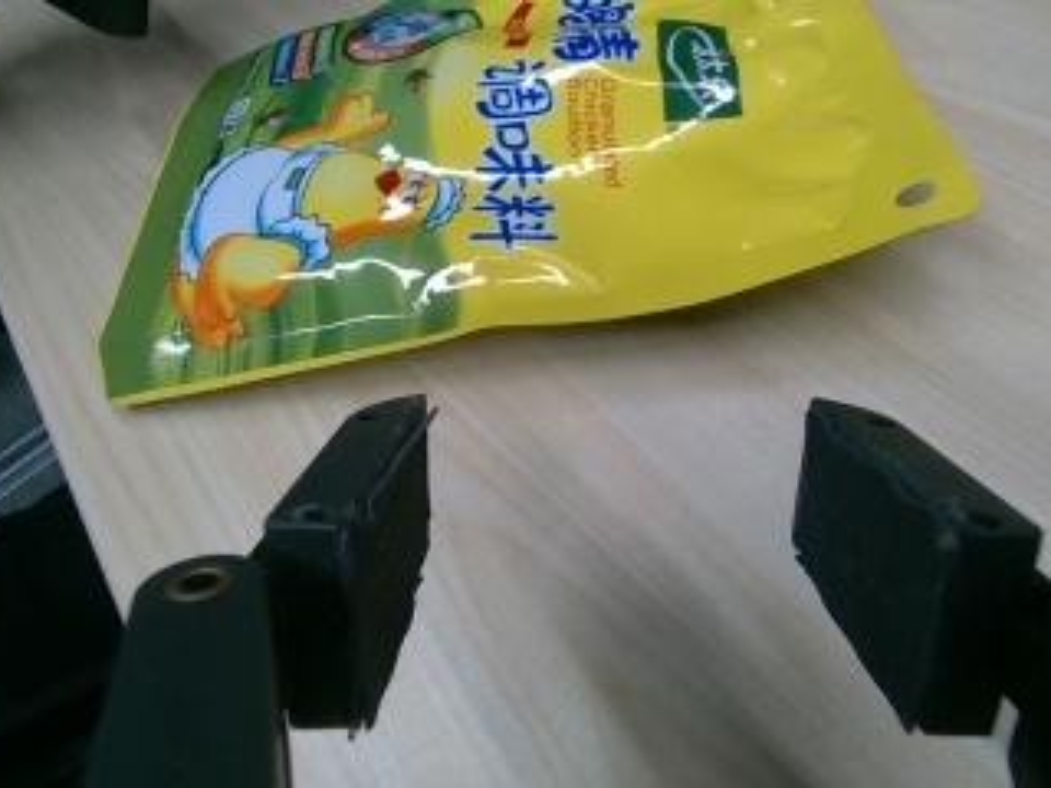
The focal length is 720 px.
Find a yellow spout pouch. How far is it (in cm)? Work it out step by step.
Location: (454, 169)
Opposite edges: (141, 225), (914, 88)
Apparent size = √((914 − 141)² + (225 − 88)²) = 785 px
Physical size ≈ 20.3 cm
Depth = focal length × physical size ÷ apparent size = 720 × 20.3 ÷ 785 = 18.6 cm
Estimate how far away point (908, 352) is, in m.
0.143
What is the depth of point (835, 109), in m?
0.166
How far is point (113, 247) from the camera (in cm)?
22.3
